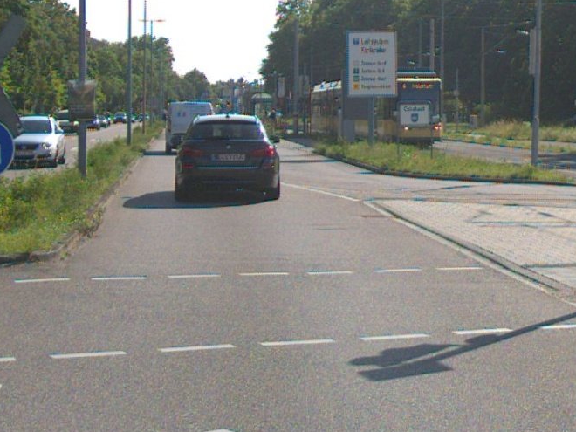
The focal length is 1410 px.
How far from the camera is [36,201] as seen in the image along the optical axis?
18397 mm

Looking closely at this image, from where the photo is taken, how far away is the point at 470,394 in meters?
7.58

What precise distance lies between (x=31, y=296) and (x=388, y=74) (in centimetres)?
4274

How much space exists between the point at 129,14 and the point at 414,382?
54.4 meters

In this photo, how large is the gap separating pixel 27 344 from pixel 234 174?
14551 millimetres

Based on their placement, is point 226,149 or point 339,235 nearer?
point 339,235

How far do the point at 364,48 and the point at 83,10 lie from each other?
81.8ft

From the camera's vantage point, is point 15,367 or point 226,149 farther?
point 226,149

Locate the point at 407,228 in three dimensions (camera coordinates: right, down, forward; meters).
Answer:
(1.61, 0.15, 18.95)

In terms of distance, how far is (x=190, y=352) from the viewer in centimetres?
891

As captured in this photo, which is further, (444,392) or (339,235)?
(339,235)

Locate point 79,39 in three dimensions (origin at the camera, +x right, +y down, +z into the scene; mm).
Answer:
(-4349, -3525, 29727)

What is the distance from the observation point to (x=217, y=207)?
23.0 metres

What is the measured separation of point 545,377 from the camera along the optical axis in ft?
26.5

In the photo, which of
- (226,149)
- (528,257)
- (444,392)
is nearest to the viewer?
(444,392)

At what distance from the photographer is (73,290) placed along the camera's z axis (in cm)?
1197

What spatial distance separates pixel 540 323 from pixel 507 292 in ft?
5.89

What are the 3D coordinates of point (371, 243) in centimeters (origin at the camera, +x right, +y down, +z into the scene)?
(98, 31, 1655)

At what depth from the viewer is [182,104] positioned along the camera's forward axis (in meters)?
55.1

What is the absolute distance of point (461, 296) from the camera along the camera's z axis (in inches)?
461

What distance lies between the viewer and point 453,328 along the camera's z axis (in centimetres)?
996

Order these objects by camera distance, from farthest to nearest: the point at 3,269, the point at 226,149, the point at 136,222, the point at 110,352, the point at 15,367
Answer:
the point at 226,149
the point at 136,222
the point at 3,269
the point at 110,352
the point at 15,367

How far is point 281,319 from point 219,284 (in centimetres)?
211
